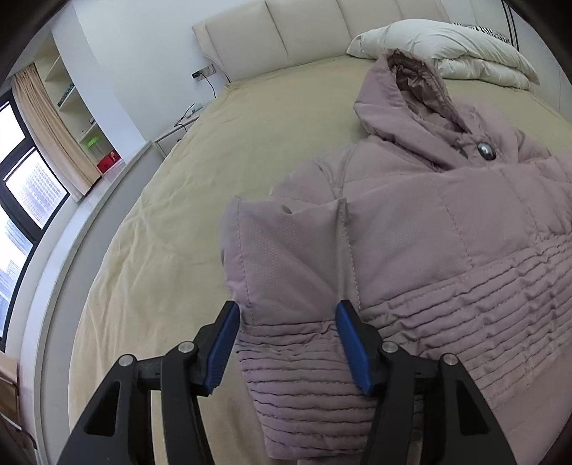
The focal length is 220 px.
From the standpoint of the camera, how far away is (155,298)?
0.660ft

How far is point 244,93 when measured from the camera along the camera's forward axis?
83.1 cm

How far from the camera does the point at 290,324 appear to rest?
0.120 meters

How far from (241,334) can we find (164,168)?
1.742ft

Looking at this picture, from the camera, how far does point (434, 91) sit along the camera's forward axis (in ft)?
0.779

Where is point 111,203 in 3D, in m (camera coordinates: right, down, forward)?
(-0.952, -0.228, 0.902)

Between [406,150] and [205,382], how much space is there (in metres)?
0.248

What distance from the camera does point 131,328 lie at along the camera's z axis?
183mm

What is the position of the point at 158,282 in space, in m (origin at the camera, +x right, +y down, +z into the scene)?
(-0.145, 0.042, 0.217)

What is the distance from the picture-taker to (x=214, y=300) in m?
0.178

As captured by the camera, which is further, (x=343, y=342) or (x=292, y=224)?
(x=292, y=224)

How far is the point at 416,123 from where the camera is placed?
191 millimetres

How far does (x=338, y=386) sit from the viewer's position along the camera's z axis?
0.089m

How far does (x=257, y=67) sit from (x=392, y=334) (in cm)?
154.6

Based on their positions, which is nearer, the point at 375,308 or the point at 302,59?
the point at 375,308

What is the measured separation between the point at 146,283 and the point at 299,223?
204 mm

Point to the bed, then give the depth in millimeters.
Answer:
[171,214], 301 millimeters
